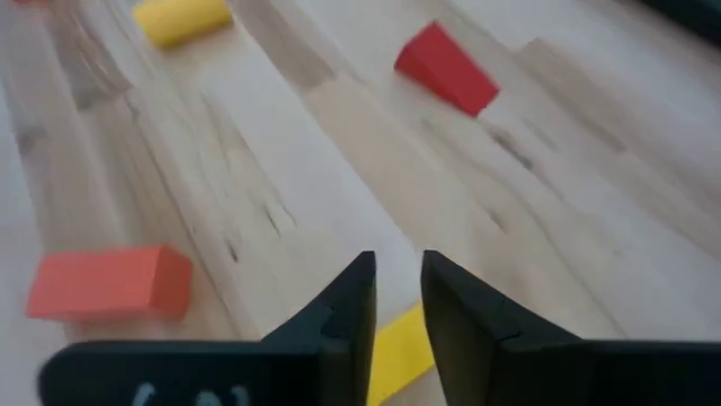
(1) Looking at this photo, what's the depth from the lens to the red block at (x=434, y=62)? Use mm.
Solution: 219 millimeters
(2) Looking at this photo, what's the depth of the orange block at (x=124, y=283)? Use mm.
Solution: 166 millimeters
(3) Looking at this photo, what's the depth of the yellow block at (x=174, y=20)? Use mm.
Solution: 256 millimeters
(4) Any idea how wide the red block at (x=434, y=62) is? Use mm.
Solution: 29 millimeters
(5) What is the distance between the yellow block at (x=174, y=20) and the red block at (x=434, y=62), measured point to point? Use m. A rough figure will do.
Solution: 0.19 meters
